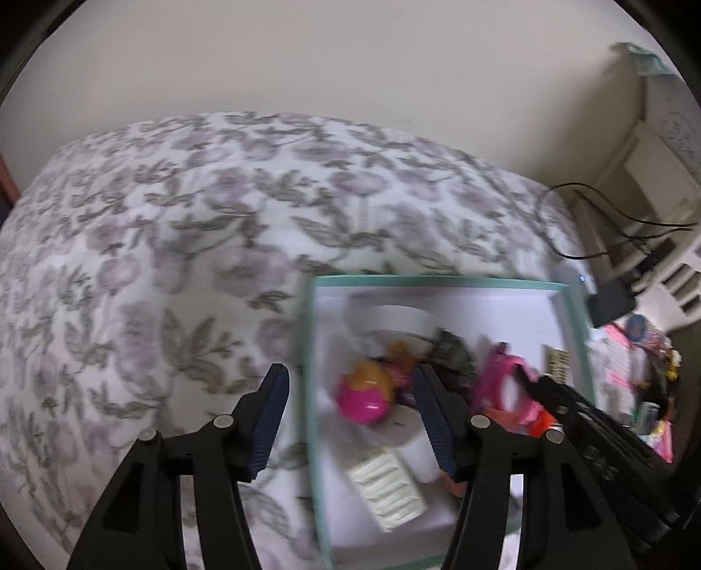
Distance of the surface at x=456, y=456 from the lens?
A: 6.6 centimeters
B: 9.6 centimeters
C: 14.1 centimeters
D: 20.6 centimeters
A
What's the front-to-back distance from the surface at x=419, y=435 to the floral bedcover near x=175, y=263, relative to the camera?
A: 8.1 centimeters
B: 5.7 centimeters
A
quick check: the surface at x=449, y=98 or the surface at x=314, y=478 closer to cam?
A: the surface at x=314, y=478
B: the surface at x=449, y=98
A
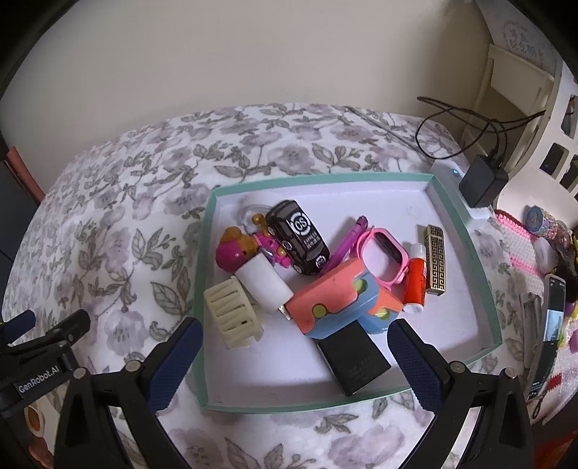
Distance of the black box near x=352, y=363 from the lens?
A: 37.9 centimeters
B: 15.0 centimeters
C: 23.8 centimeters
B
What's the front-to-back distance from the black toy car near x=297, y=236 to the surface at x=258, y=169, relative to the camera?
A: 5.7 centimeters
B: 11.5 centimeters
B
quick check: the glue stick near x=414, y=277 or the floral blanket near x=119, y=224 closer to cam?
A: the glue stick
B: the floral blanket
A
